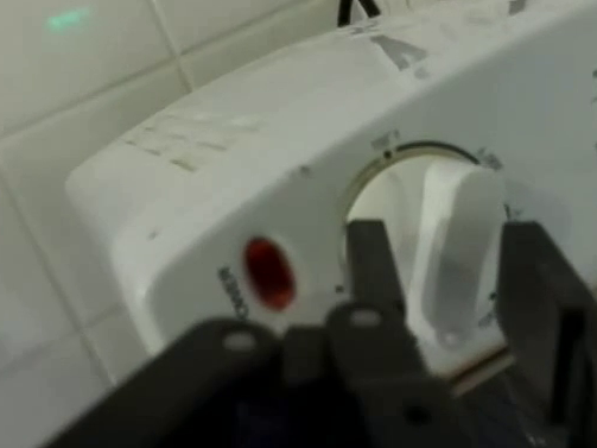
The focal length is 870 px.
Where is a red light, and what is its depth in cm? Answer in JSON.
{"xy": [270, 275], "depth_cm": 18.3}
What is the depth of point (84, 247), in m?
0.482
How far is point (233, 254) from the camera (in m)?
0.180
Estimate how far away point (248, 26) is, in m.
0.508
